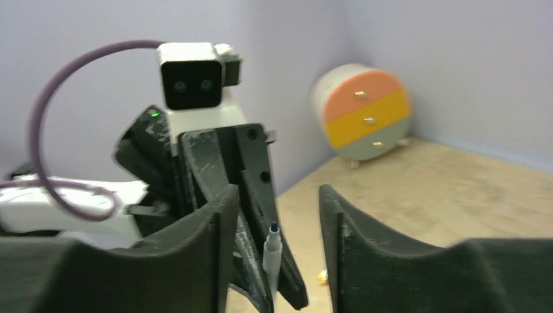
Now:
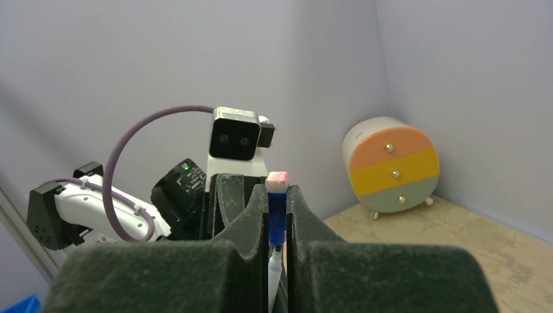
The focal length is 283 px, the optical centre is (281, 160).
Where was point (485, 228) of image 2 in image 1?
[458, 159]
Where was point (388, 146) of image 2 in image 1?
[359, 93]
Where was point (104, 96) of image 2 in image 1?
[34, 81]
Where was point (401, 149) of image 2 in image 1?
[372, 94]
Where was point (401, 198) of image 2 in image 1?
[377, 144]
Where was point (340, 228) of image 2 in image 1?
[322, 183]
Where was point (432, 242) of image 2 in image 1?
[411, 181]
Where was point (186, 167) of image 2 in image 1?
moved
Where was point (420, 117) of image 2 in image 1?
[385, 59]
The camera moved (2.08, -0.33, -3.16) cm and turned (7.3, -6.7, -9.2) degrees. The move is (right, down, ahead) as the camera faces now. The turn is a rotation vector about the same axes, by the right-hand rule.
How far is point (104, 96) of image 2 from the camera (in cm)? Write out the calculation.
Match in image 1: (34, 81)
Lens distortion: small
Without the rotation = (34, 81) rotated by (-7.3, 6.7, 9.2) degrees = (104, 92)
Parallax in y = 92 - 96 = -4 px, too small to triangulate
Estimated depth: about 66.2 cm
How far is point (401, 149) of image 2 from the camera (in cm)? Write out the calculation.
Match in image 1: (372, 94)
Lens distortion: small
Without the rotation = (372, 94) rotated by (-7.3, 6.7, 9.2) degrees = (415, 147)
Parallax in x = 415 - 401 = 14 px
Pixels from centre = 415 - 281 = 134 px
Depth = (focal length * move right - pixels from centre * move ahead) / parallax = (283 * 2.08 - 134 * (-3.16)) / 14 = (588.64 - (-423.44)) / 14 = 1012.08 / 14 = 72.3 cm
